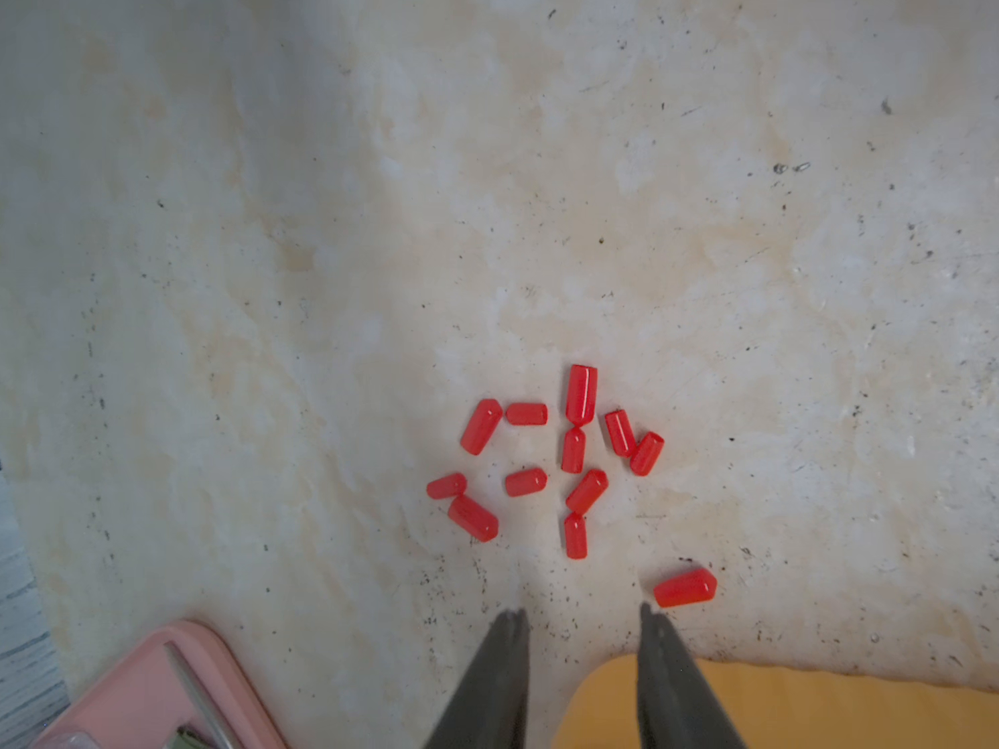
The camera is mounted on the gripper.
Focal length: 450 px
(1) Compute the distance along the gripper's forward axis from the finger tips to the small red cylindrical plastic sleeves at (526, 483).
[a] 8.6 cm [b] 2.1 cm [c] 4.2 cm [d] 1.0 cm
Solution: a
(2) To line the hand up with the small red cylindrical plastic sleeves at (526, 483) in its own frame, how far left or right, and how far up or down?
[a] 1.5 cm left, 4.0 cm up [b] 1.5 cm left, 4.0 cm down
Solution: b
